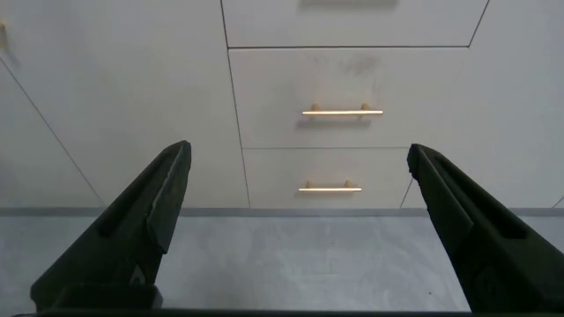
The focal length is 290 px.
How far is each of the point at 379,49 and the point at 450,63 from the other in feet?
0.447

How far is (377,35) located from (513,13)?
0.208 m

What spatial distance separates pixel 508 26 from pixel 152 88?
0.616 meters

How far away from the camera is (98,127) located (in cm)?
59.3

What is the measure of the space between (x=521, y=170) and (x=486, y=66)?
35.6 centimetres

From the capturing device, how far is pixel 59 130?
597 millimetres

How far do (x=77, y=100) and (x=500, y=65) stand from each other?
2.570 ft

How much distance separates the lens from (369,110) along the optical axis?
573 millimetres

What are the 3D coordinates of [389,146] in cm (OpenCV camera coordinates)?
(24.2, -2.4, 64.3)

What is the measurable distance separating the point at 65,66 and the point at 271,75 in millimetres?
359

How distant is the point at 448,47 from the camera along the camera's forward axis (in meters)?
0.485

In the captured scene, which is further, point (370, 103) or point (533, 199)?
point (533, 199)

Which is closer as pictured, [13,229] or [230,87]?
[230,87]

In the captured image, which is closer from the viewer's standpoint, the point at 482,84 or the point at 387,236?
the point at 482,84

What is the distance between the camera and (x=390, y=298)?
2.150ft

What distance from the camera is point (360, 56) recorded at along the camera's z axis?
49.3 cm

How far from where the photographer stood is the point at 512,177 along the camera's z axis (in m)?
0.723

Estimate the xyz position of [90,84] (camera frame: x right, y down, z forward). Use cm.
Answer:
(-34.9, -13.3, 52.5)

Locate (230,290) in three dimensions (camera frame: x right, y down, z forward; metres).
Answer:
(-0.120, 0.316, 0.684)

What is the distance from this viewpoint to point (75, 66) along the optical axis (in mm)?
498

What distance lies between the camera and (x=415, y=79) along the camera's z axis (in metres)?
0.527
